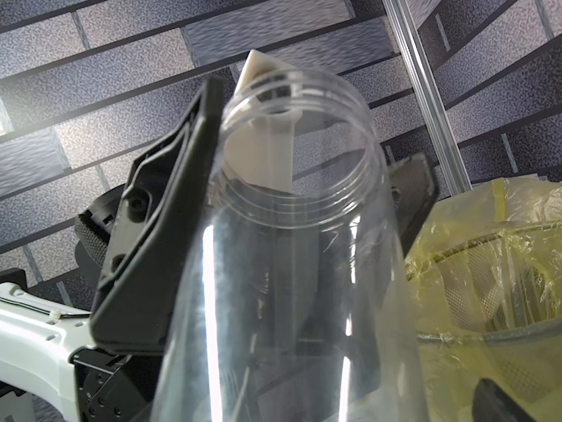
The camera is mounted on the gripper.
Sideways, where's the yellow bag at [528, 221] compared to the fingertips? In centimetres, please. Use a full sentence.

The TCP must translate sideways to align with the yellow bag at [528, 221], by 24.0 centimetres right.

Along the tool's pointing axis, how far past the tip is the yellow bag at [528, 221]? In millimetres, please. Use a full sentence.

The axial distance from the jaws to the yellow bag at [528, 221] is 290 millimetres.

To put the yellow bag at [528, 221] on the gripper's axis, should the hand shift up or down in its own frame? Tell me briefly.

It's down.

